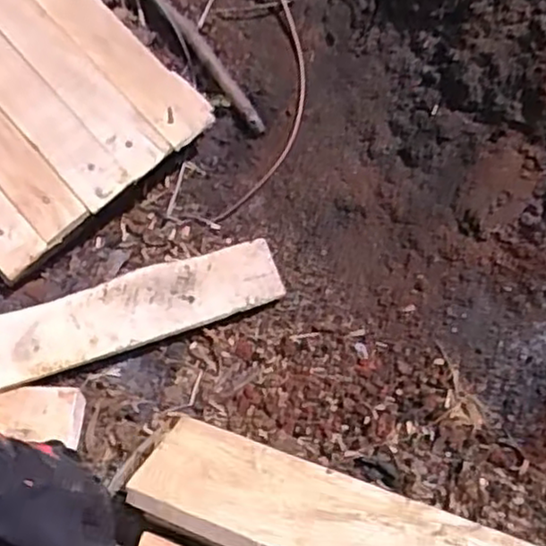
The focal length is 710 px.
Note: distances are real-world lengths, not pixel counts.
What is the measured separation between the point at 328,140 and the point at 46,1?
35.2 centimetres

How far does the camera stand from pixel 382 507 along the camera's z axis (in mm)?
518

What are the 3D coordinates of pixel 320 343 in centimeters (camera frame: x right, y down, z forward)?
(4.3, 6.7, 66.8)

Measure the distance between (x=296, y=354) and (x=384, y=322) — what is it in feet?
0.280

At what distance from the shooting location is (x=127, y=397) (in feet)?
2.223

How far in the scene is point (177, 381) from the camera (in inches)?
26.61

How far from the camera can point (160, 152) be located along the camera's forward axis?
2.376 ft

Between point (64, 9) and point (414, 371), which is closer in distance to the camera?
point (414, 371)

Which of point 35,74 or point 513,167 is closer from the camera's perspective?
point 513,167

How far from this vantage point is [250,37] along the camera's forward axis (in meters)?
0.783

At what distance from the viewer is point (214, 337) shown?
688mm

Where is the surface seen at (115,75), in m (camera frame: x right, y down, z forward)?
(-0.168, -0.204, 0.754)

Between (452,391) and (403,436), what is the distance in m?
0.056

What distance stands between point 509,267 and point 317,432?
21.9 centimetres

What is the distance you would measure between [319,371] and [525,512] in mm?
206

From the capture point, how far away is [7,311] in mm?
709

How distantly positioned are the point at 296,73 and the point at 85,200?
25.2cm

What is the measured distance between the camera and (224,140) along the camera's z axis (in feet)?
2.518

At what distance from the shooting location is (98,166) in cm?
72.2

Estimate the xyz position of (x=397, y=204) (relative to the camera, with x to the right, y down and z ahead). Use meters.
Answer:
(0.115, -0.062, 0.696)
